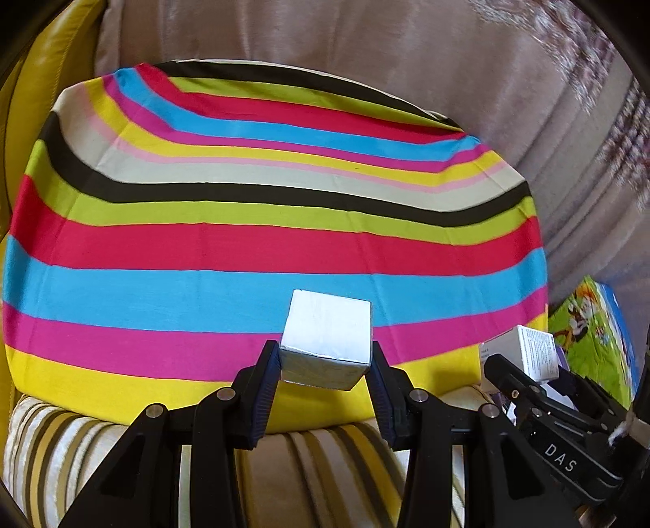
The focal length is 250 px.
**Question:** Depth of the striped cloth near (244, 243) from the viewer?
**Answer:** about 25.4 cm

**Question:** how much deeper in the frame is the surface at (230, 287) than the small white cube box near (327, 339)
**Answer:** about 11.5 cm

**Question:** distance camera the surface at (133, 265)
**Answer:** about 20.0 cm

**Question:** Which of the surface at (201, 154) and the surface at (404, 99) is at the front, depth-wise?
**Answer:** the surface at (201, 154)

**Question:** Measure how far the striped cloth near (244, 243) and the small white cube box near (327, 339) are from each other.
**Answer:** about 18.3 cm

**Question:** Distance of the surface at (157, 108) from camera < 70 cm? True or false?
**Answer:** true

